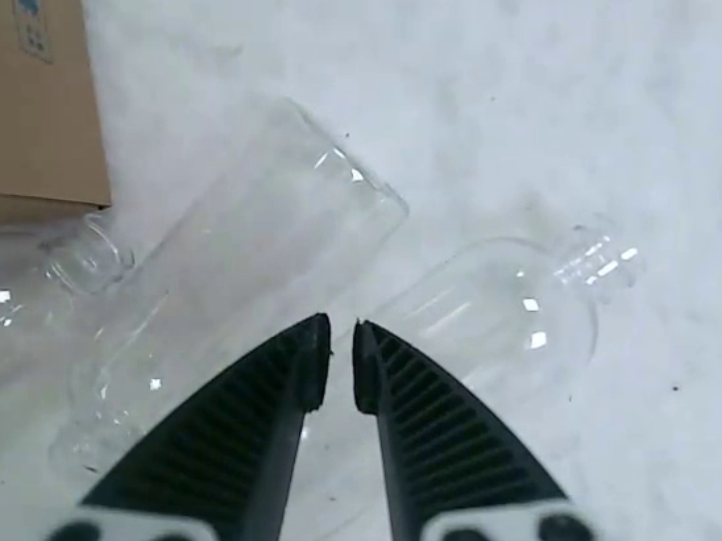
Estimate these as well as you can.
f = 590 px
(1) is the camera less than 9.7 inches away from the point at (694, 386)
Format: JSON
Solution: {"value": true}
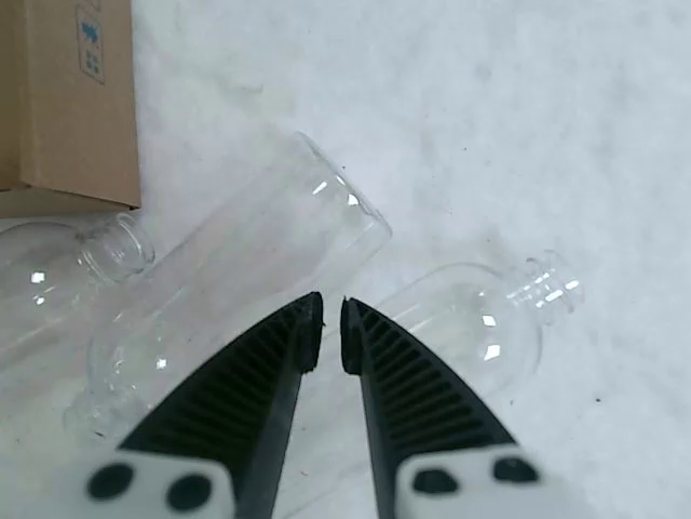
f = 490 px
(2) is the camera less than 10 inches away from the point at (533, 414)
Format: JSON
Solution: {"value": true}
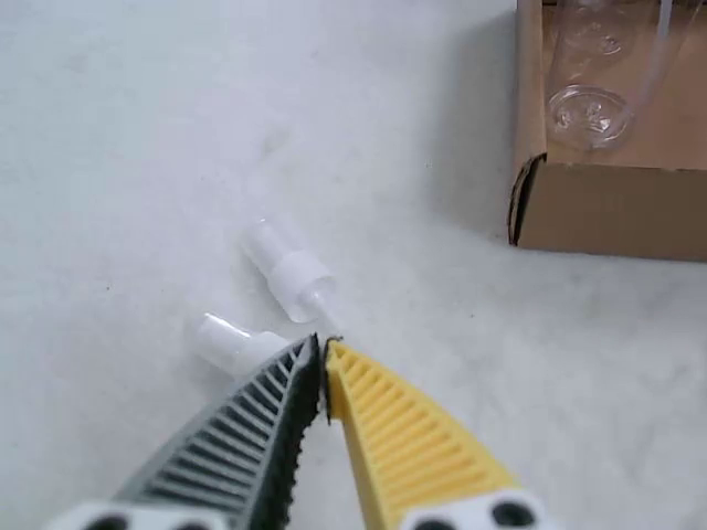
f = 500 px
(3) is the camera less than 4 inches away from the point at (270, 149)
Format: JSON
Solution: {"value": false}
